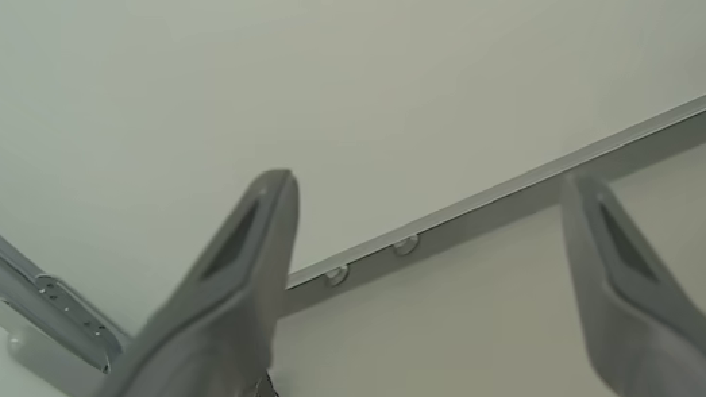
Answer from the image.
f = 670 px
Q: How far away does the spot at pixel column 130, row 180 sit from the point where this was shot? Give it in inches.
A: around 31.1 in
Q: What's the distance to the spot at pixel column 320, row 281 from the camera position? Give it in inches.
A: around 38.2 in
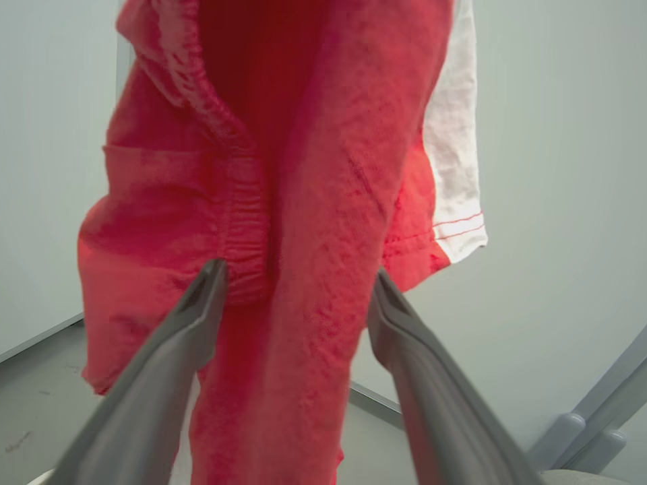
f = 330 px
Q: How far away does the spot at pixel column 544, row 223 sit from the point where this was shot? Give it in inches.
A: around 21.0 in
Q: What's the distance to the spot at pixel column 316, row 393 from the camera position? Give it in inches.
A: around 3.8 in
